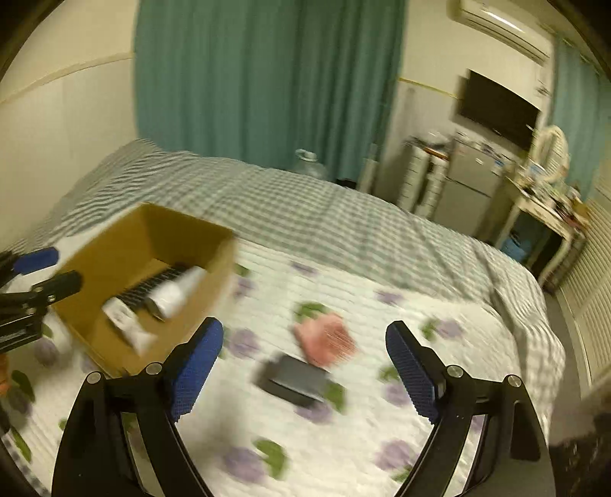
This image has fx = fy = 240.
In this picture, how far from the camera is the dark grey box? Measure in centimeters.
Answer:
23.2
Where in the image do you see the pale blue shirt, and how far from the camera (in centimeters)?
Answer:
not in this picture
